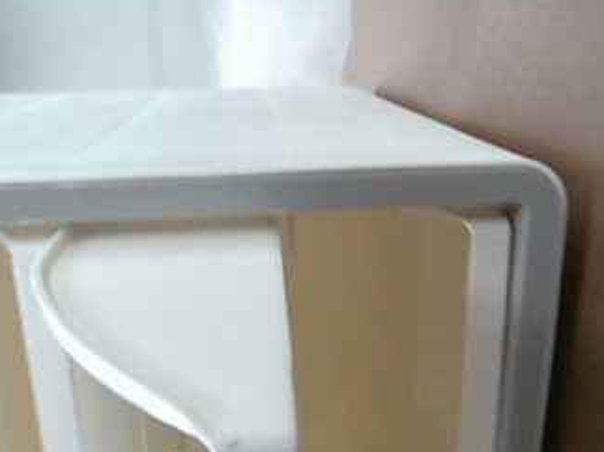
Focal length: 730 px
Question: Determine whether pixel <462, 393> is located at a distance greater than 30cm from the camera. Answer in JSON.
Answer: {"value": false}

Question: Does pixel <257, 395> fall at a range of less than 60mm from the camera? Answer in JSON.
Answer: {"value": false}

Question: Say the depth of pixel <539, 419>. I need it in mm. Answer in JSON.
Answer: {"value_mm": 233}

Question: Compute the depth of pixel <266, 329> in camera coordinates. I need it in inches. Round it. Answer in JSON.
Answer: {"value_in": 6}

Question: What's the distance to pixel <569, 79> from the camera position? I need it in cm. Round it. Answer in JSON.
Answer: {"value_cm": 23}

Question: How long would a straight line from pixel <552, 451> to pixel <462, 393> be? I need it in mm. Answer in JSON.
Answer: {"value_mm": 36}

